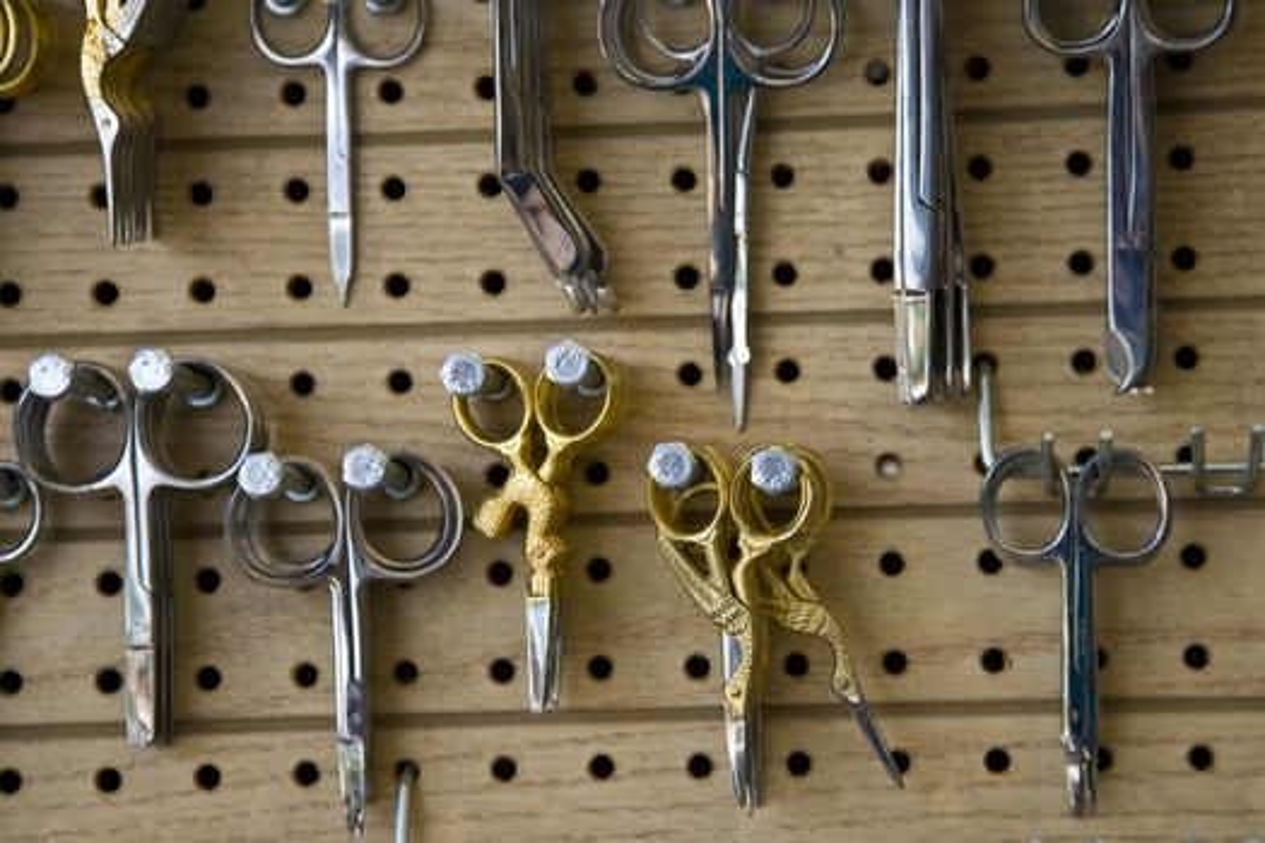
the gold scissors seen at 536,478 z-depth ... 0.871 meters.
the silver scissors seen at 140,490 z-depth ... 0.880 meters.
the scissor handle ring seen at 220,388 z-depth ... 0.897 meters.
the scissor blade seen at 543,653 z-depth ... 0.871 meters.
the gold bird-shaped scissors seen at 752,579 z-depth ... 0.863 meters.
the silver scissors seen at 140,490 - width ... 0.057 meters.
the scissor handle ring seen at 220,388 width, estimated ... 0.033 meters.
